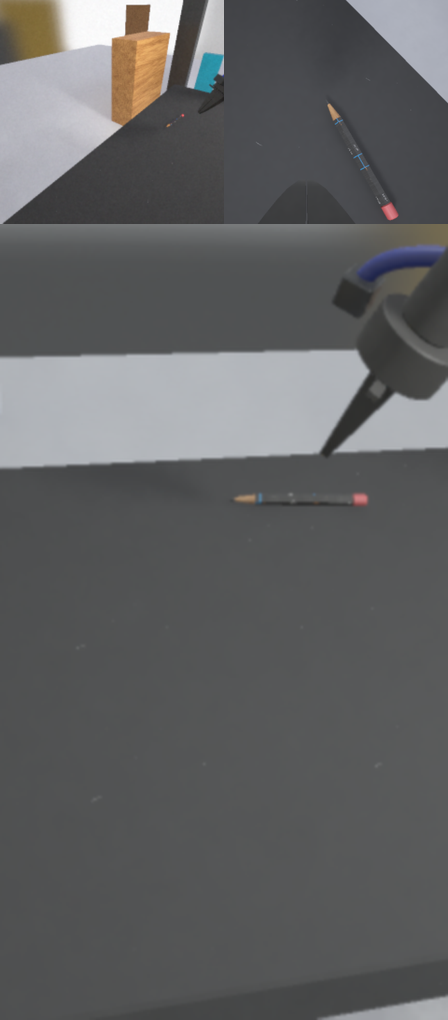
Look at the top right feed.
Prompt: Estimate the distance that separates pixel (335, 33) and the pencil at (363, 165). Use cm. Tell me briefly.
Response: Roughly 18.7 centimetres in a straight line.

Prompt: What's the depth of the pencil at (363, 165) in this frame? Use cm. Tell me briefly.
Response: Its depth is about 20.6 centimetres.

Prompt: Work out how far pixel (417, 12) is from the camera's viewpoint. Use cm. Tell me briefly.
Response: 182.5 centimetres from the camera.

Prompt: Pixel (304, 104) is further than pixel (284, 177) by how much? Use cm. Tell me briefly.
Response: Pixel (304, 104) sits 4.3 centimetres further back.

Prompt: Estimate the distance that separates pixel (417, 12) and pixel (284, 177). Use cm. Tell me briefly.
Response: roughly 196.1 centimetres

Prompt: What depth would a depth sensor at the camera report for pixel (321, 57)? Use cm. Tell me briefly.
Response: Around 26.9 centimetres.

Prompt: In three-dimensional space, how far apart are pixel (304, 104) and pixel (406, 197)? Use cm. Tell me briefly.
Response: 14.2 centimetres or so.

